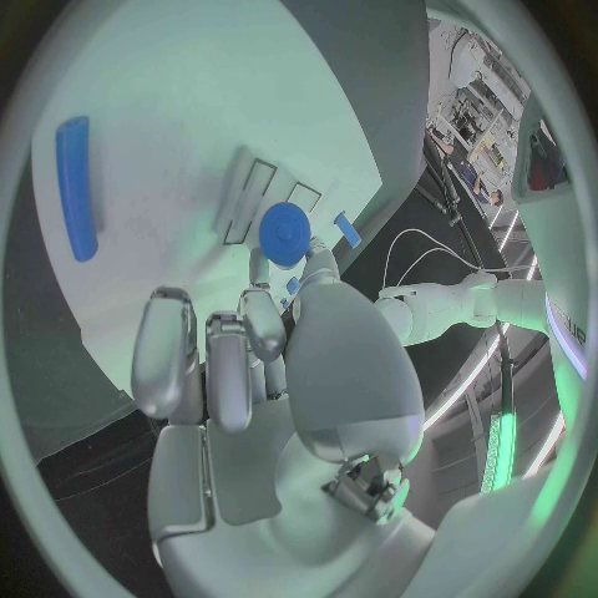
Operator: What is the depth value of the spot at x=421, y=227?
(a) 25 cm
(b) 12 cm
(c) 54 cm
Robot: c
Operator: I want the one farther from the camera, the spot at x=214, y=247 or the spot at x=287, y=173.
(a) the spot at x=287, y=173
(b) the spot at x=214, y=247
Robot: b
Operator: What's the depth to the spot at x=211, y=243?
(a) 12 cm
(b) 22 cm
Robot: a
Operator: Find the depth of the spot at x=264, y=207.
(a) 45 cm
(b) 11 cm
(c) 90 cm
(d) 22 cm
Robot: b
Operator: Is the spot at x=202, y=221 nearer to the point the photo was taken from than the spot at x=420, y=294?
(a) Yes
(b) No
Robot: a
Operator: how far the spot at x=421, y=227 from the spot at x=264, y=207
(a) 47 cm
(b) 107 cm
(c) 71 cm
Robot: c
